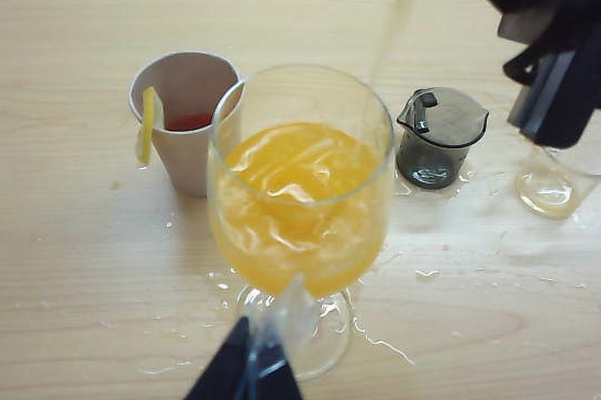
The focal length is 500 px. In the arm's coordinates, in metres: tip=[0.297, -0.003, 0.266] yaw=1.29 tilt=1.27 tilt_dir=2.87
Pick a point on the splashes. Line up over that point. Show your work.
Splashes: at (380, 343)
Where the gripper would land: below the picture
Offset right in the picture ≈ 0.053 m
Offset up in the picture ≈ 0.089 m
Picture right, in the arm's axes = (cos(yaw), sin(yaw)) = (cos(1.29), sin(1.29)) = (0.277, 0.961)
Picture up, in the arm's axes = (-sin(yaw), cos(yaw)) = (-0.961, 0.277)
Move = offset right * picture right + offset up * picture up = 0.053 * (0.277, 0.961) + 0.089 * (-0.961, 0.277) = (-0.071, 0.076) m
Target = tip + move = (0.297, -0.003) + (-0.071, 0.076) = (0.226, 0.073) m
Distance to move = sqrt((-0.071)^2 + 0.076^2) = 0.104 m
Lined up before the move (within 0.02 m)? 0.104 >= 0.02, so no
